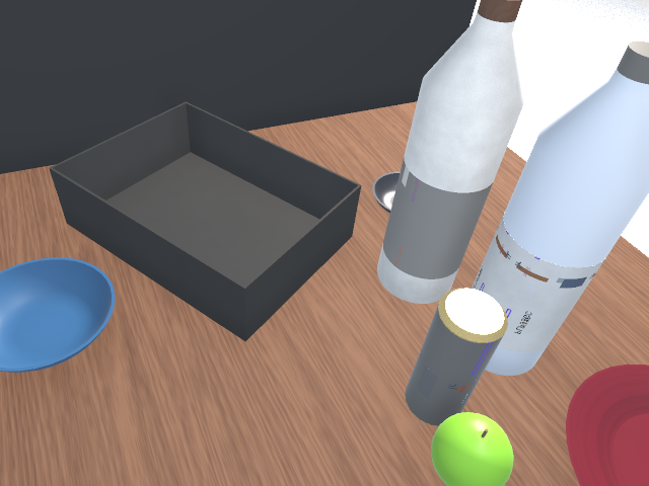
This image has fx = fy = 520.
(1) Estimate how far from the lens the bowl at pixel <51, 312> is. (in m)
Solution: 0.511 meters
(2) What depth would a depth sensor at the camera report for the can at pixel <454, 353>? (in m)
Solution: 0.392 meters
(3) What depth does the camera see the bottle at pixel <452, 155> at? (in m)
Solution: 0.442 meters
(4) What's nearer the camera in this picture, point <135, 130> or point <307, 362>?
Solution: Point <307, 362>
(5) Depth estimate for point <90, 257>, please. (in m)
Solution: 0.574 meters
